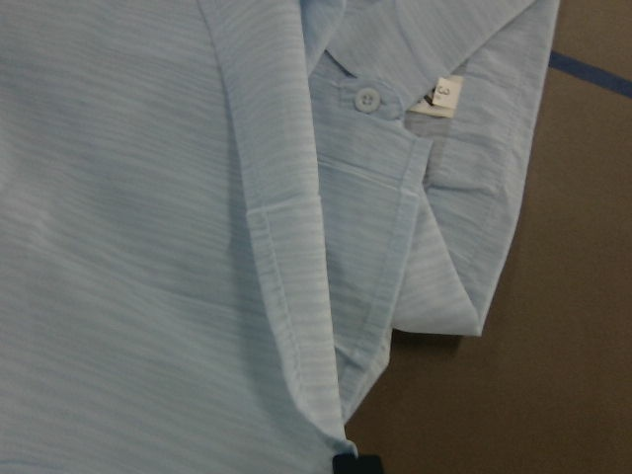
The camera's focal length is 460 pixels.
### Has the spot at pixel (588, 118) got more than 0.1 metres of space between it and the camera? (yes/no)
Yes.

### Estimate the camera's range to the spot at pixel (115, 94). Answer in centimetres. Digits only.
21.1

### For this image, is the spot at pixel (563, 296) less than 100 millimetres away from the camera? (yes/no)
No.

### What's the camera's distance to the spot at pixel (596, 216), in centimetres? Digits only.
21.6

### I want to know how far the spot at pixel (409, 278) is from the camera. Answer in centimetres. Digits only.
19.3

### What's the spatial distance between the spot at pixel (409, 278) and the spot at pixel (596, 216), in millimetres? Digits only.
100

